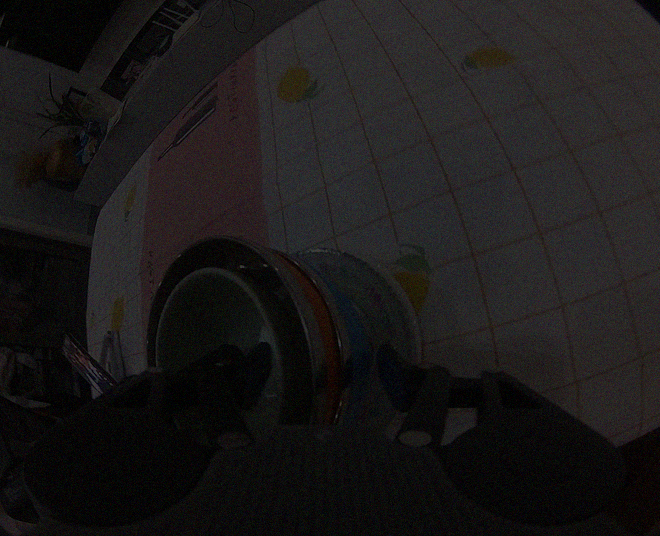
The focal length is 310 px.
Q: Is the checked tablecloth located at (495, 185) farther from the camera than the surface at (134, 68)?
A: No.
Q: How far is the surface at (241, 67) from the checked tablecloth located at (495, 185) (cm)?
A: They're about 41.6 centimeters apart.
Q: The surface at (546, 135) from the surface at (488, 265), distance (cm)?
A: 11.0 centimeters or so.
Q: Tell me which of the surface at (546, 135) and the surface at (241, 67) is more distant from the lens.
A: The surface at (241, 67) is more distant.
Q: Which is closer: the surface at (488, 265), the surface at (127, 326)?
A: The surface at (488, 265), I think.
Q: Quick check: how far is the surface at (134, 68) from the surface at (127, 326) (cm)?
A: Roughly 174.1 centimeters in a straight line.
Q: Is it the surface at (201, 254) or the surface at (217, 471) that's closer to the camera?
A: Closer: the surface at (217, 471)
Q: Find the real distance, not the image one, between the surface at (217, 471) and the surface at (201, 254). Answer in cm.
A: Roughly 11.6 centimeters.
